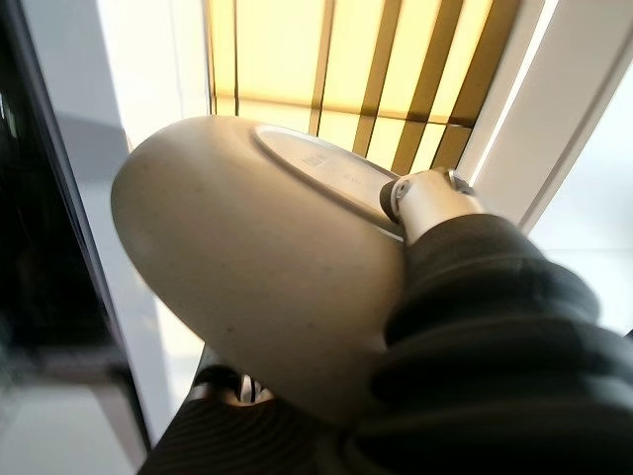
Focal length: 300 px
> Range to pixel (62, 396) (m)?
Roughly 0.378 m
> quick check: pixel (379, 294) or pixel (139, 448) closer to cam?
Pixel (379, 294)
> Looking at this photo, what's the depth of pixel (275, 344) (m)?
Roughly 0.076 m
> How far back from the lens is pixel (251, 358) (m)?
Roughly 0.076 m
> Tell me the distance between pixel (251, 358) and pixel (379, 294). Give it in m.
Roughly 0.036 m
